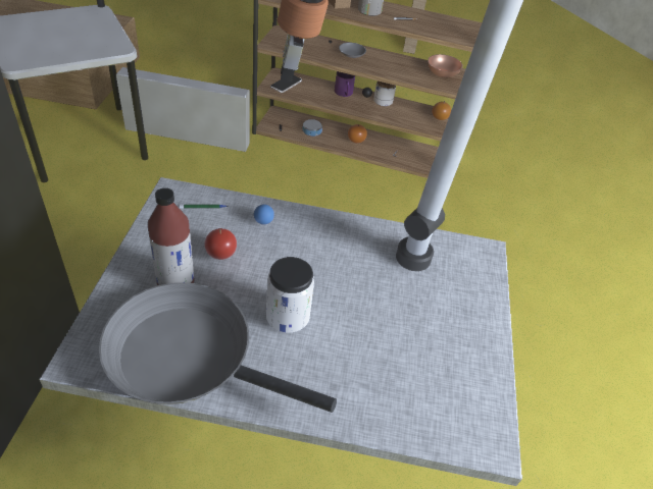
What's the camera depth reading for the ball near (263, 214) (inches)? Roughly is fine.
Answer:
approximately 47 inches
Need depth of the jar near (289, 294) from the camera. Report lengths in inches. Roughly is fine.
Answer:
approximately 38 inches
How far is the bottle near (169, 240) from me, looking through this camera (inches)? Roughly is fine.
Answer:
approximately 39 inches
Which has the larger distance to the camera, point (198, 137) or the pan near (185, 347)?
Answer:
point (198, 137)
Say the depth of point (149, 340). Report lengths in inches. Roughly is fine.
Answer:
approximately 40 inches
how far away is point (190, 86) from the camera in this shot
Report lengths in inches. Roughly is fine.
Answer:
approximately 90 inches
camera to point (288, 191) distance pls
Report lengths in inches. Roughly is fine.
Answer:
approximately 91 inches
